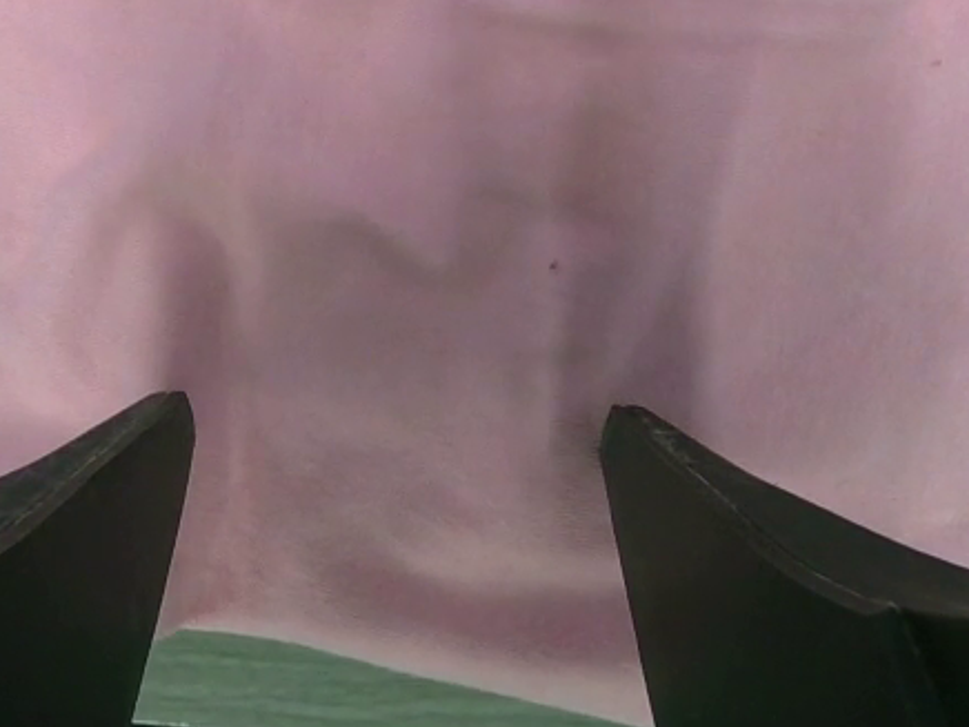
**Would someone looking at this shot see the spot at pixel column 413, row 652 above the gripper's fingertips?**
No.

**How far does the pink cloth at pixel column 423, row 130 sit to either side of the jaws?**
Maybe 0.2 inches right.

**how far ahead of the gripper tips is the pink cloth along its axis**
Approx. 1.5 inches.

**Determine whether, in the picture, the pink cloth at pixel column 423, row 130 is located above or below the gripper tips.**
The pink cloth at pixel column 423, row 130 appears above the gripper tips in the picture.

